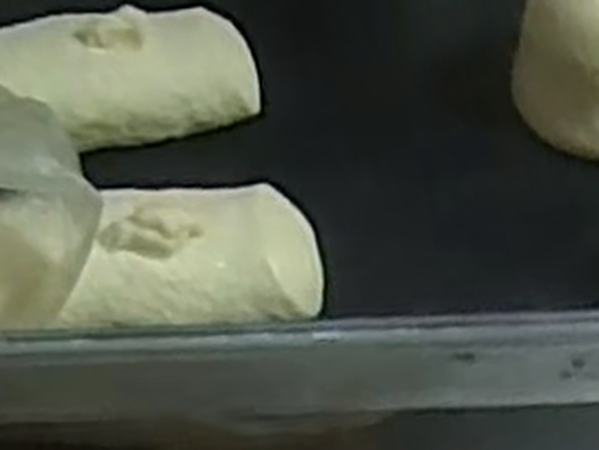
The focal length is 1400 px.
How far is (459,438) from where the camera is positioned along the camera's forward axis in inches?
19.41

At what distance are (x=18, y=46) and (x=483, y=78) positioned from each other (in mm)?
153

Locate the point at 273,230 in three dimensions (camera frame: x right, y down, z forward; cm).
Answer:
(-0.7, 0.2, 38.0)

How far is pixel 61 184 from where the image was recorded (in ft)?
1.105

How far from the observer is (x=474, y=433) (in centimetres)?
49.6

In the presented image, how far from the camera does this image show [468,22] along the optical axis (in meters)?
0.494

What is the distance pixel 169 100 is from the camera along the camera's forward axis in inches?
16.93

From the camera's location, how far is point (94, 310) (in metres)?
0.358

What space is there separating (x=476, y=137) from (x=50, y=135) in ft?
0.541

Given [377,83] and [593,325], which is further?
[377,83]

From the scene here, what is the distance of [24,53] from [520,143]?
0.519ft

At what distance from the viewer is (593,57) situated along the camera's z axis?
0.435 metres

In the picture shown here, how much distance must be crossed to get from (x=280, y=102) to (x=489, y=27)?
8.5 centimetres

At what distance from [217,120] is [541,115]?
10.4cm

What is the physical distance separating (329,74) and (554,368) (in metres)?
0.147

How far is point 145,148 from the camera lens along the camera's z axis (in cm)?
43.7

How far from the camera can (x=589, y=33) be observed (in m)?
0.434

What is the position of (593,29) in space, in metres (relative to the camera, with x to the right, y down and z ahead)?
(0.090, -0.059, 0.434)

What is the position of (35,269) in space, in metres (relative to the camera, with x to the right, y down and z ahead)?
(-0.067, 0.011, 0.354)
